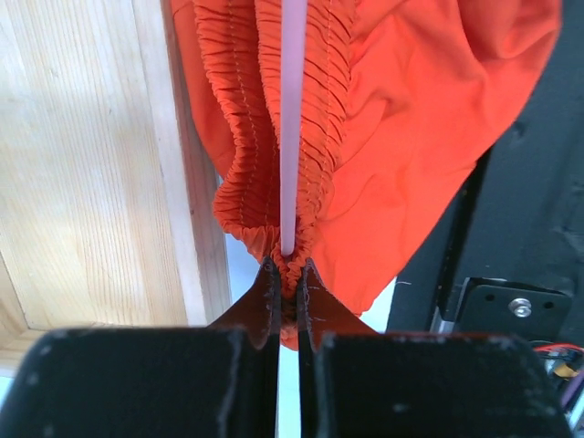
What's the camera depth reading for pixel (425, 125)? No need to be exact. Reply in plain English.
0.21 meters from the camera.
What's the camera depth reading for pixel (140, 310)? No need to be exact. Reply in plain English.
0.33 meters from the camera.
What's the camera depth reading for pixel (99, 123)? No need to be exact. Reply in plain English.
0.26 meters from the camera.
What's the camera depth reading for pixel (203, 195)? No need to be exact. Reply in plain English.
0.24 meters from the camera.
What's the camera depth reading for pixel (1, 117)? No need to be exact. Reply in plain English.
0.27 meters from the camera.
